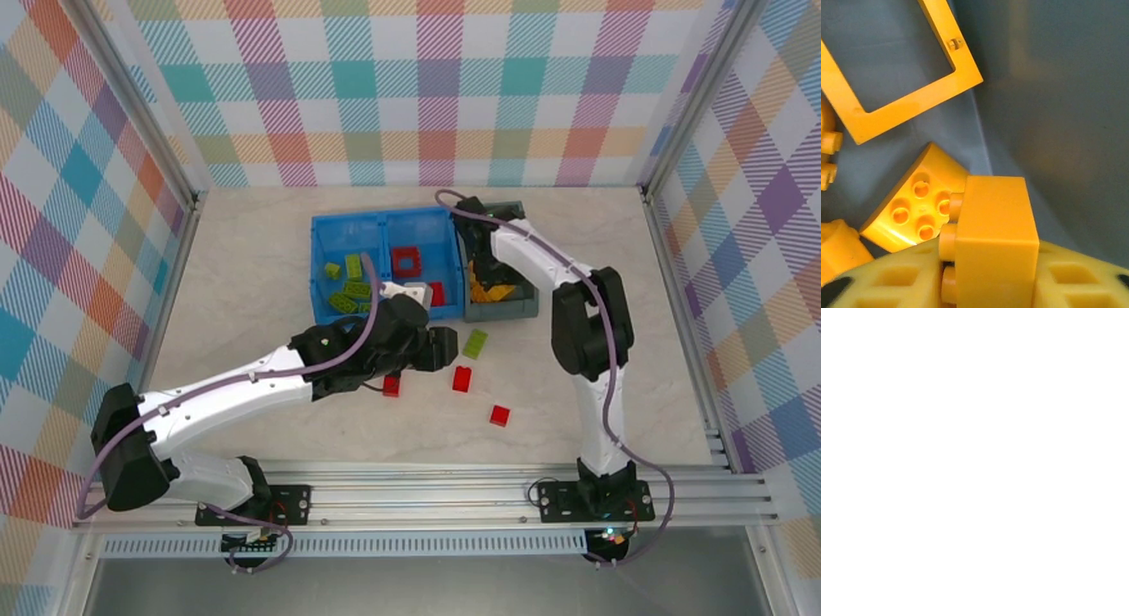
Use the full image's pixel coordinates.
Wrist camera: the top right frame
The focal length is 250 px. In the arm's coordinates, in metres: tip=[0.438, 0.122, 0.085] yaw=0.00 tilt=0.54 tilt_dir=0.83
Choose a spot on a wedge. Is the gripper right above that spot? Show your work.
Wedge: pixel (914, 205)
Where the gripper would land: (950, 215)
Gap right in the picture ≈ -0.018 m
Gap up in the picture ≈ 0.007 m
Picture right, in the arm's axes = (cos(yaw), sin(yaw)) = (cos(0.00), sin(0.00)) = (1.000, 0.000)
Picture up, in the arm's axes = (-sin(yaw), cos(yaw)) = (0.000, 1.000)
Move = gap right × picture right + gap up × picture up = -0.018 × (1.000, 0.000) + 0.007 × (0.000, 1.000) = (-0.018, 0.007) m
New position = tip + move = (0.438, 0.122) + (-0.018, 0.007) = (0.420, 0.129) m
Distance to move = √((-0.018)² + 0.007²) = 0.019 m
Lined up (within 0.02 m)? 0.019 < 0.02, so yes
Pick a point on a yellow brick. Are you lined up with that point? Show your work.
Yellow brick: pixel (995, 231)
Where the gripper would land: (950, 215)
Gap right in the picture ≈ -0.008 m, after correcting for the viewing angle (in raw pixels, the point is right of the landing spot)
Gap up in the picture ≈ 0.018 m, after correcting for the viewing angle (in raw pixels, the point is below the landing spot)
Picture right, in the arm's axes = (cos(yaw), sin(yaw)) = (cos(0.00), sin(0.00)) = (1.000, 0.000)
Picture up, in the arm's axes = (-sin(yaw), cos(yaw)) = (0.000, 1.000)
Move = gap right × picture right + gap up × picture up = -0.008 × (1.000, 0.000) + 0.018 × (0.000, 1.000) = (-0.008, 0.018) m
New position = tip + move = (0.438, 0.122) + (-0.008, 0.018) = (0.430, 0.140) m
Distance to move = √((-0.008)² + 0.018²) = 0.01970 m
Lined up (within 0.02 m)? 0.01970 < 0.02, so yes
